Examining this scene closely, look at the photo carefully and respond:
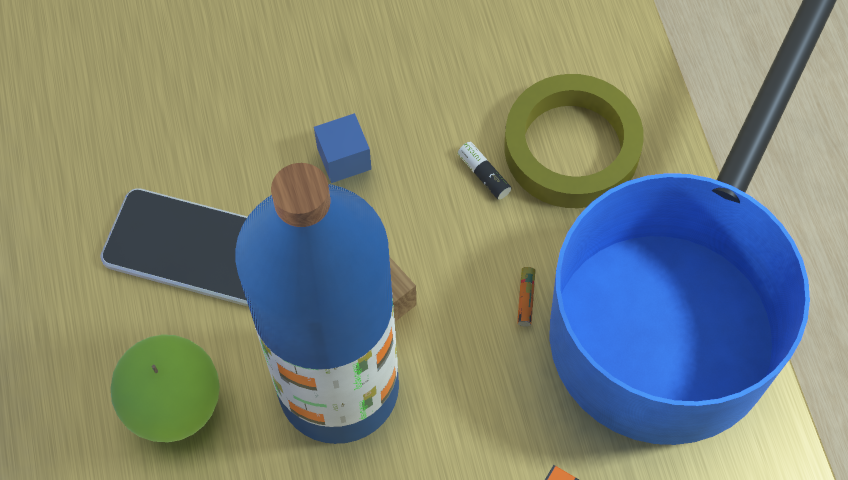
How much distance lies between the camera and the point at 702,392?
3.279ft

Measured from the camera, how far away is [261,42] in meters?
1.134

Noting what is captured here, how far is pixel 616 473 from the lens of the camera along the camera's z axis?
0.979 meters

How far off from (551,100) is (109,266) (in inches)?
14.28

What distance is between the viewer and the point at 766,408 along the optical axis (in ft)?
3.275

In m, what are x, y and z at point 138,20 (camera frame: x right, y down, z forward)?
(-0.235, -0.180, 1.144)

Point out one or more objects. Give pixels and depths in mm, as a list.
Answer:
- battery [484, 170]: 1066 mm

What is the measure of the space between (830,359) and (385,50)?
0.893 meters

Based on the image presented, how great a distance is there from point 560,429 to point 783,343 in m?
0.167

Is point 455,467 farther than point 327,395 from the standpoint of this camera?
Yes

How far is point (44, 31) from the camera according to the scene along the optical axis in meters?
1.141

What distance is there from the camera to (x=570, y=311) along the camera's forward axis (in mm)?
1027

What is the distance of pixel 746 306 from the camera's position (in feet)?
3.371

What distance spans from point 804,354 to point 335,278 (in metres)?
1.143

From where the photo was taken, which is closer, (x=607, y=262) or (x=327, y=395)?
(x=327, y=395)

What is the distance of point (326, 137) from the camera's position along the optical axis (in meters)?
1.058

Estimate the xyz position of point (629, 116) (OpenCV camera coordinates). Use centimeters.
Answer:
(15.8, -9.5, 107.4)

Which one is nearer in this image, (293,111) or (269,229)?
(269,229)
